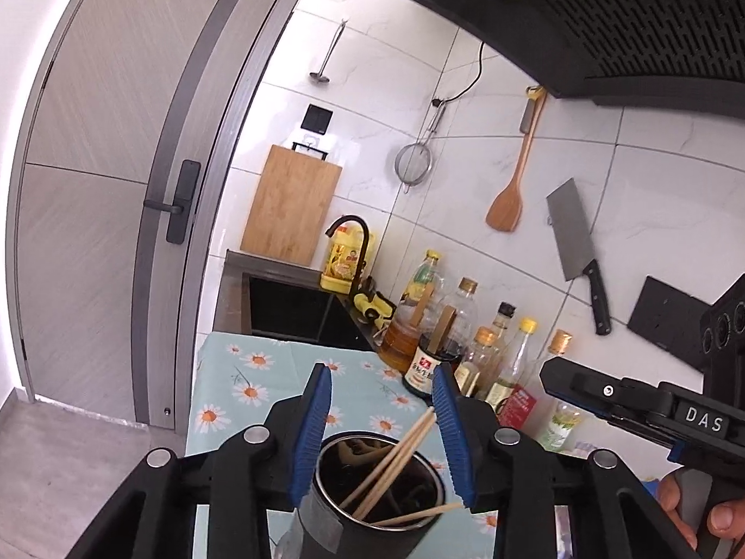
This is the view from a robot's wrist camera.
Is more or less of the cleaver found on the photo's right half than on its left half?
More
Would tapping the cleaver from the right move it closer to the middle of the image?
Yes
